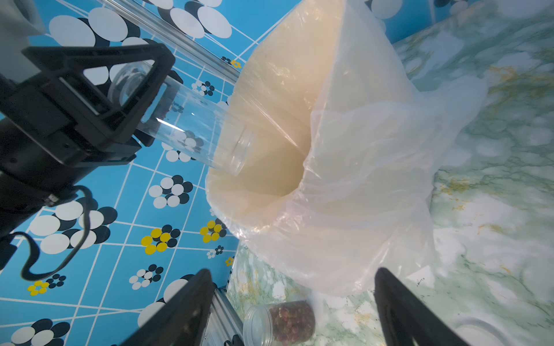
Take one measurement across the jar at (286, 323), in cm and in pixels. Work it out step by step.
Actual span: about 13.3 cm
Edges: (243, 329), (314, 320)
Span in pixels = sqrt((314 - 243)^2 + (329 - 320)^2) = 72 px
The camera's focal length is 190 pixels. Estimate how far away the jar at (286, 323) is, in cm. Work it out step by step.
Depth = focal length * actual span / span in pixels = 190 * 13.3 / 72 = 35.1 cm
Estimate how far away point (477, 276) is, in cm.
23.0
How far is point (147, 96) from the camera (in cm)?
15.6
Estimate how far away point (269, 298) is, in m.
0.475
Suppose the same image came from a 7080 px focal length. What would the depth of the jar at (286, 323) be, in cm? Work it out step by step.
Depth = focal length * actual span / span in pixels = 7080 * 13.3 / 72 = 1307.8 cm
